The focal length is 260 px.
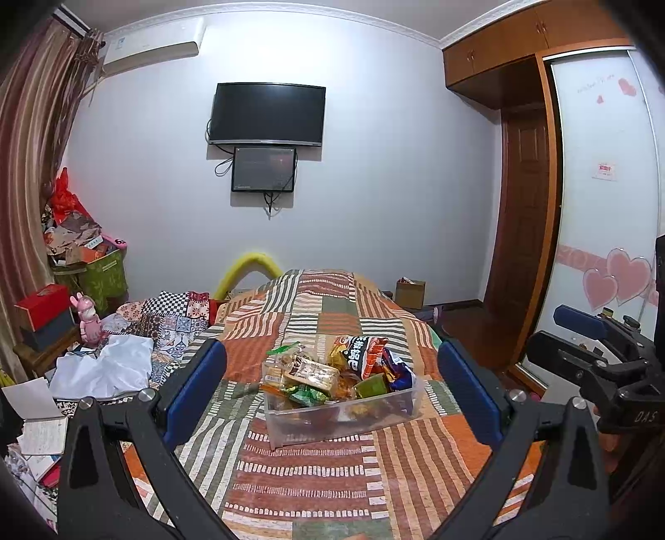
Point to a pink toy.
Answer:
[89, 317]

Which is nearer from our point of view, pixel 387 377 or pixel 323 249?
pixel 387 377

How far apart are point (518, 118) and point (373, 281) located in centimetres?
207.1

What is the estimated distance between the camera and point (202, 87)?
1.23 m

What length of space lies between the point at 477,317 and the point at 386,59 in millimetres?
2417

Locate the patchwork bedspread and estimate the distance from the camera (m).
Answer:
(315, 477), 0.254 m

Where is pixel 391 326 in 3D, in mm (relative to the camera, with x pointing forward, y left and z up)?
(680, -159, -160)

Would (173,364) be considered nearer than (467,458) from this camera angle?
No

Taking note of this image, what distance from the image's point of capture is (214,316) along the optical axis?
40.03 inches

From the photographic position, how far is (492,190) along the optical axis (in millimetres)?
2041

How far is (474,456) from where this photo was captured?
25.9 cm

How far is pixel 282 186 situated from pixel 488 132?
201.6cm

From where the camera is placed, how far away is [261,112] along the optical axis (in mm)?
1347

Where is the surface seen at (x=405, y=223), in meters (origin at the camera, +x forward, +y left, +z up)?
(1.886, -0.552, 0.345)

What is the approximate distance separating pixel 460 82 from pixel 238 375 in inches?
92.74

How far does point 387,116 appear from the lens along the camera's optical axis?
1612 millimetres

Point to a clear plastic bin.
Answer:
[290, 423]

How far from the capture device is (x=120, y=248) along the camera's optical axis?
1314mm

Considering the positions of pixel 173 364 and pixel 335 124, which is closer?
pixel 173 364

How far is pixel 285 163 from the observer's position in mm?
1481

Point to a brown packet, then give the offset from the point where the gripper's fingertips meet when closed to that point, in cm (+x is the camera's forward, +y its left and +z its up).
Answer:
[312,371], offset (21.4, 3.0, -11.4)

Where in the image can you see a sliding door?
(602, 207)
